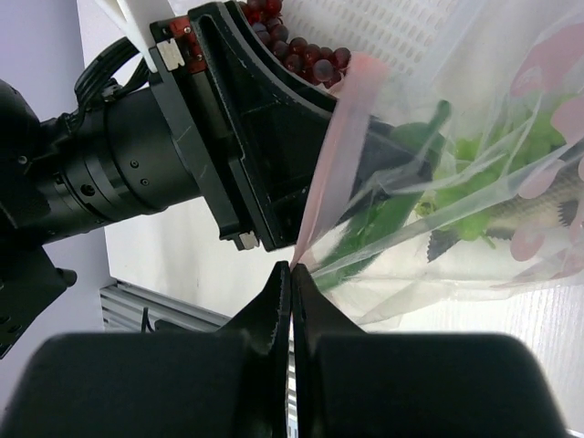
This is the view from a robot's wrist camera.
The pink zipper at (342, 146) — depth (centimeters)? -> 15.9
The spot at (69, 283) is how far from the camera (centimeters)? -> 19.7
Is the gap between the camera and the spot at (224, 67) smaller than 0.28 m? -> Yes.
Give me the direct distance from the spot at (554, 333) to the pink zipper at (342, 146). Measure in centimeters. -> 29.6
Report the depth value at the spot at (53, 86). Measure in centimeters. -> 66.9
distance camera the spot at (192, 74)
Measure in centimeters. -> 13.3
